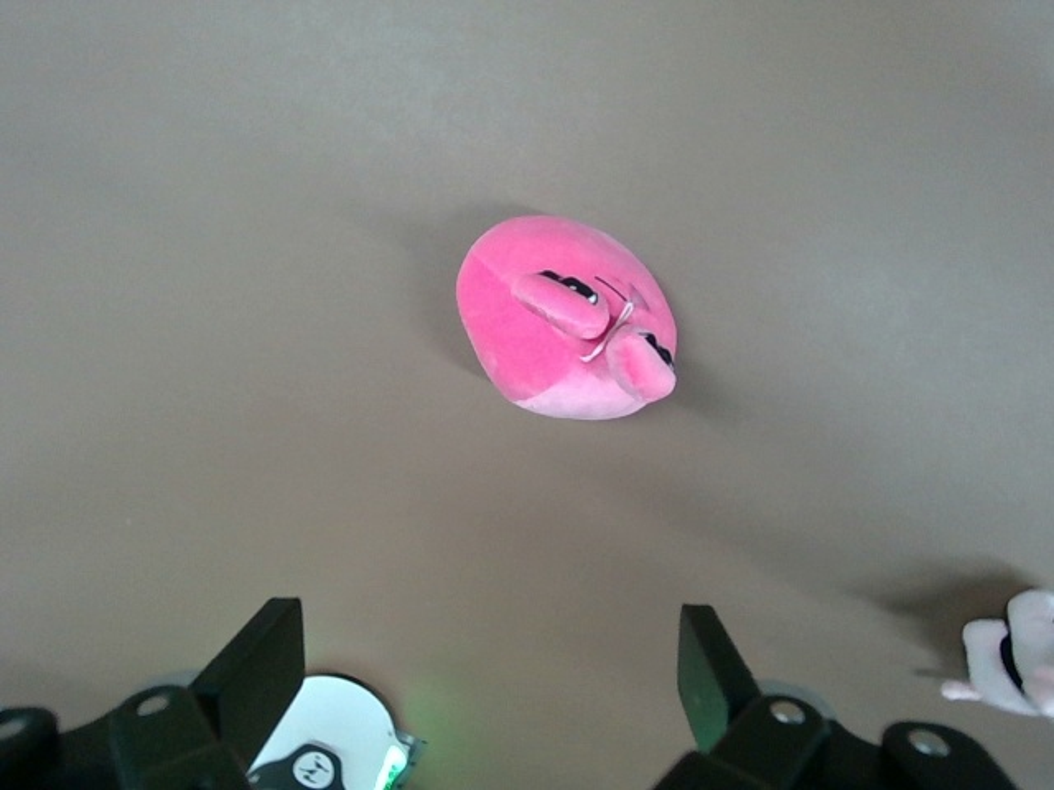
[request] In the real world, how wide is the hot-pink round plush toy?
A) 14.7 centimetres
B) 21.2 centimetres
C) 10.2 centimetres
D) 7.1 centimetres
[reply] A)
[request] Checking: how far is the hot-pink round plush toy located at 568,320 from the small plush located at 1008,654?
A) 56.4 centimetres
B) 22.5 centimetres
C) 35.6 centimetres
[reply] A)
